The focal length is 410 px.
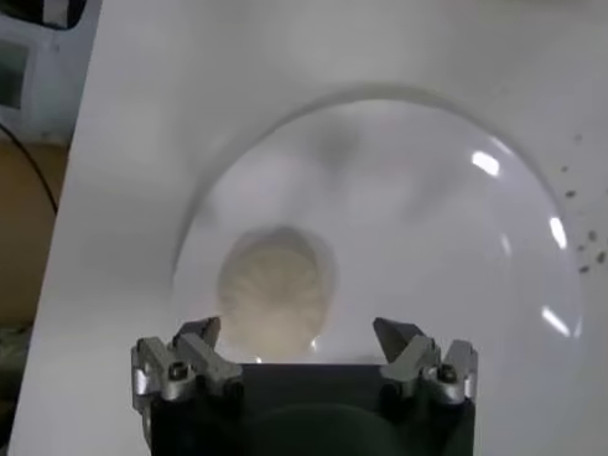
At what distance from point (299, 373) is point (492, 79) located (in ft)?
0.988

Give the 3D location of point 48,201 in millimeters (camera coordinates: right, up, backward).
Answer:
(-617, 64, -939)

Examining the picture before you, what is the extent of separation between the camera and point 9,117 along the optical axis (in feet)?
2.451

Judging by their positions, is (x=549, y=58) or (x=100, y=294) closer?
(x=100, y=294)

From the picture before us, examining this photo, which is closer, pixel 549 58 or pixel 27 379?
pixel 27 379

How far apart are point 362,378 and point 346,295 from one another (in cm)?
16.8

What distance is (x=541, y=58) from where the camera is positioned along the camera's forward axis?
351 millimetres

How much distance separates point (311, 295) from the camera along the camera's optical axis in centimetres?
32.1

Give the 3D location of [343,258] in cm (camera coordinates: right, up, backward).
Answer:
(3.1, -2.4, -32.5)

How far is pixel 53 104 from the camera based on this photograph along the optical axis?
0.757 meters

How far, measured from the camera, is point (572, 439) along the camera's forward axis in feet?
1.184

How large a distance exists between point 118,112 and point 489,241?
1.021ft

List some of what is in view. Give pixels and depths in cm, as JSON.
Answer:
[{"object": "bun", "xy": [275, 289], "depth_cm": 31.7}]

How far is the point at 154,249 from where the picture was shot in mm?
303

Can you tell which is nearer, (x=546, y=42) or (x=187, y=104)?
(x=187, y=104)

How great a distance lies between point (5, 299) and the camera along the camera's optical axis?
0.939 metres

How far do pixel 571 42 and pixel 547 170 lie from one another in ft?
0.359

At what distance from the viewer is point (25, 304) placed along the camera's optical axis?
3.110 feet
